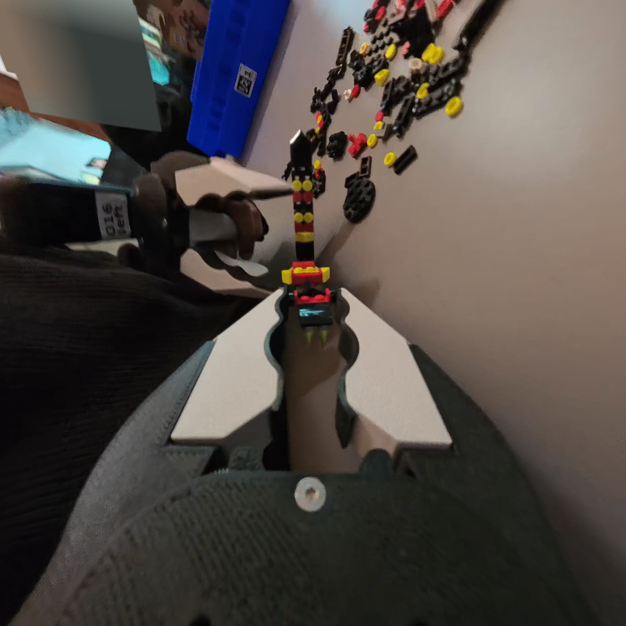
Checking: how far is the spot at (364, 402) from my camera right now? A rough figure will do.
about 7 centimetres
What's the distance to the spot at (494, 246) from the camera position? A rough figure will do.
about 12 centimetres
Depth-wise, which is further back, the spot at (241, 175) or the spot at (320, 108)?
the spot at (320, 108)
